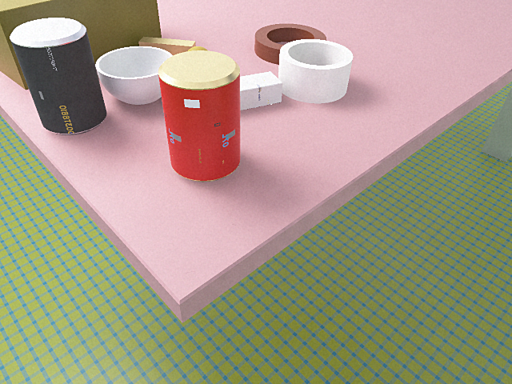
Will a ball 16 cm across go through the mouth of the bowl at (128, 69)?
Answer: No.
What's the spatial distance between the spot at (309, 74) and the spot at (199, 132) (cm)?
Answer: Roughly 21 cm.
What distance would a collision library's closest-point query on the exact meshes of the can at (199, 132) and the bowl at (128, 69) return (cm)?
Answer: Roughly 9 cm.
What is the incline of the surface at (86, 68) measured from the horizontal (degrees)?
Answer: Roughly 90 deg.
